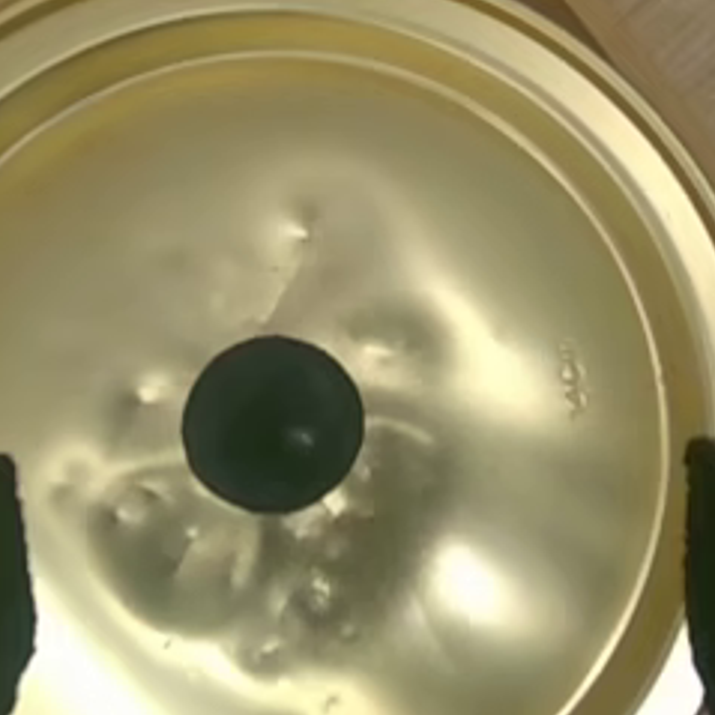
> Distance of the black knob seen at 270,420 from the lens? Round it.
about 18 centimetres
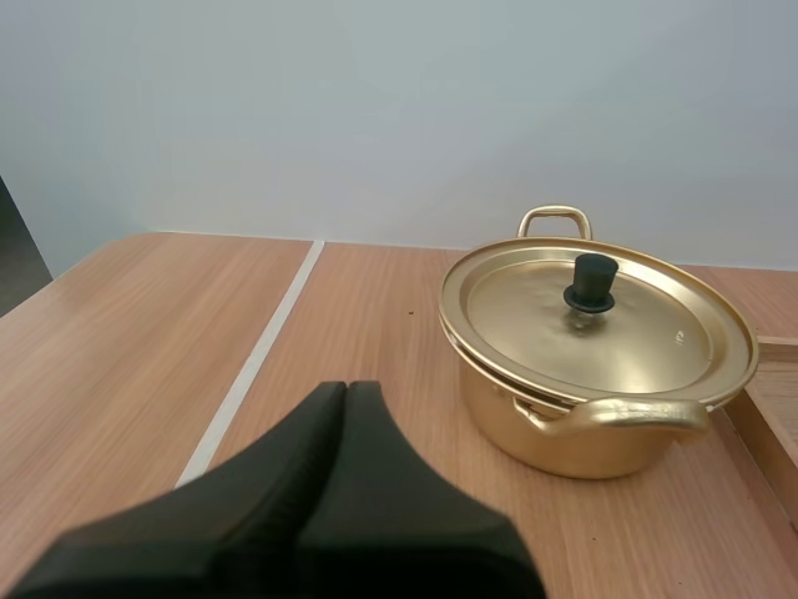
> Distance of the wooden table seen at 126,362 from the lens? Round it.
about 35 centimetres
